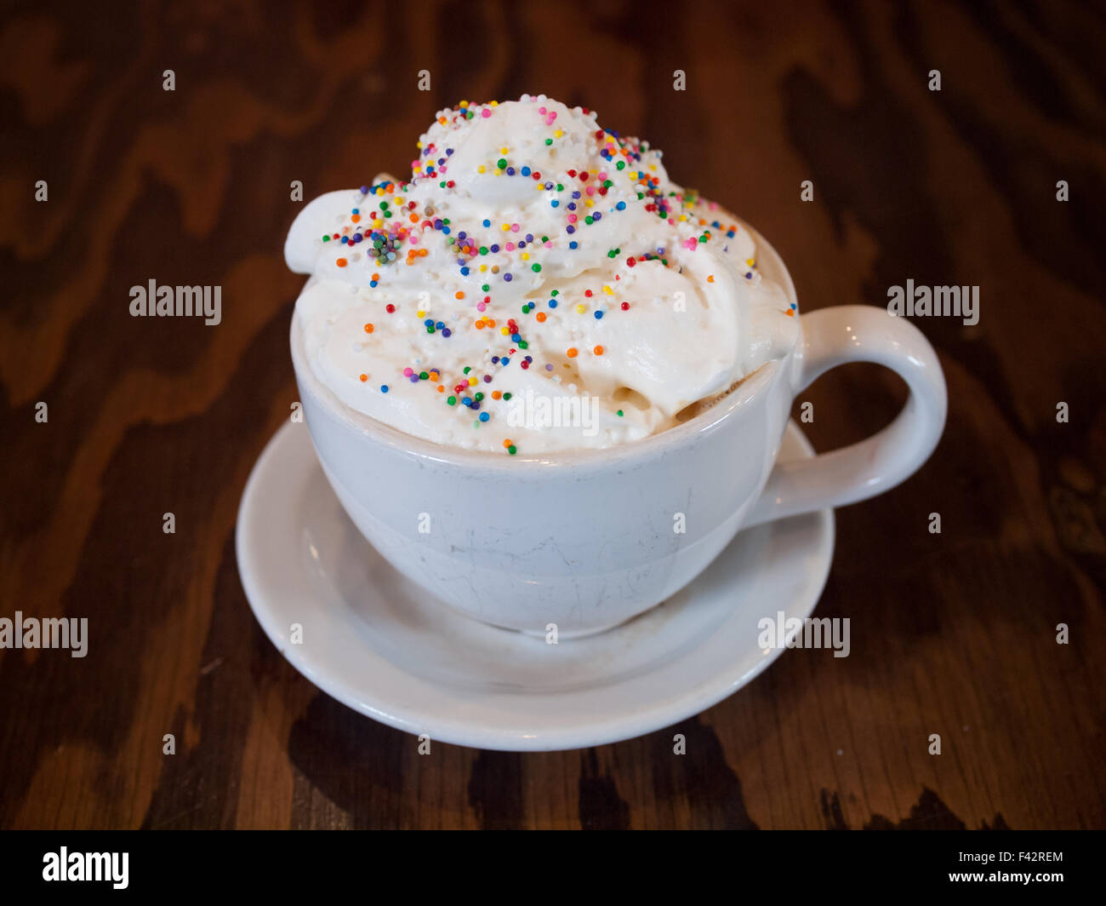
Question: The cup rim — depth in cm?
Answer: 30.9 cm

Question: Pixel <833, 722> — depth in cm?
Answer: 36.2 cm

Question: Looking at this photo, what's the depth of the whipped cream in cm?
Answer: 33.2 cm

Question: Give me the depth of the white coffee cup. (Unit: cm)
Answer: 31.6 cm

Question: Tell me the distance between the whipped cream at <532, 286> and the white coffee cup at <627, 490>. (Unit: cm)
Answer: 4.9 cm

